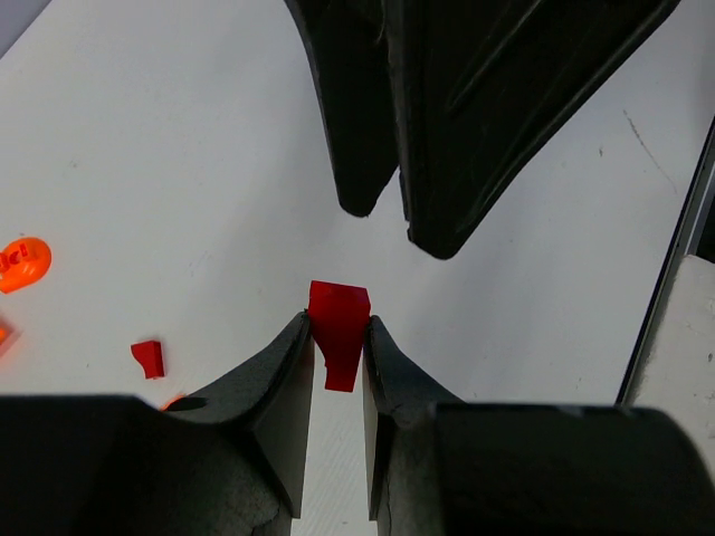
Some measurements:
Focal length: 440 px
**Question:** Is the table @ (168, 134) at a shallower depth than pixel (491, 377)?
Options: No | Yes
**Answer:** No

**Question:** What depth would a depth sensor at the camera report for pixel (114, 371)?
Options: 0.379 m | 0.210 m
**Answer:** 0.379 m

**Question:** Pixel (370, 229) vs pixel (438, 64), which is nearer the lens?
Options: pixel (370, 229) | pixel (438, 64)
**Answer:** pixel (438, 64)

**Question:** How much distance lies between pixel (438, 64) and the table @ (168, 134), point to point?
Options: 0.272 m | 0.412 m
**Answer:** 0.412 m

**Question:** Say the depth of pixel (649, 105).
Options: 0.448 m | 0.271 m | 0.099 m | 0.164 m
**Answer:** 0.448 m

